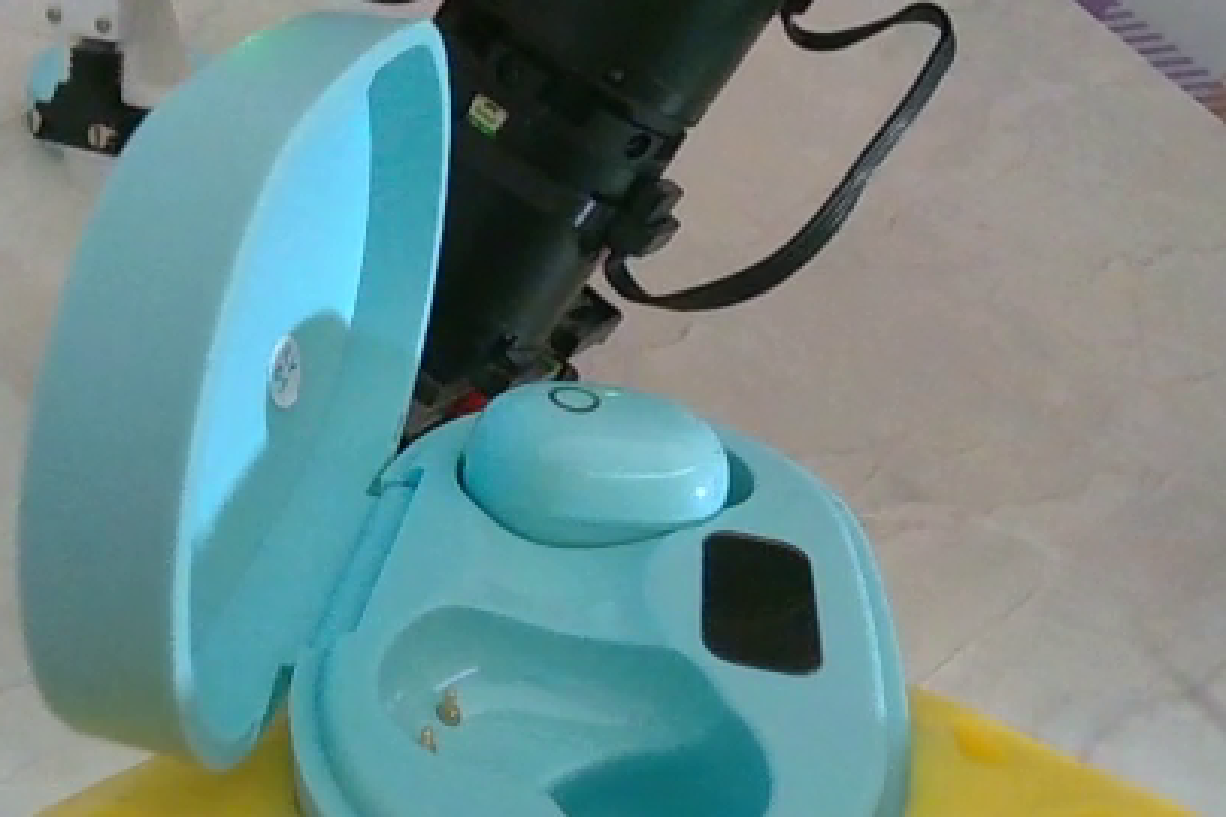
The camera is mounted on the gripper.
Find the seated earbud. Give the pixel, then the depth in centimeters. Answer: (591, 461), 9cm
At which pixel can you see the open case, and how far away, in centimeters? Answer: (349, 770), 7cm
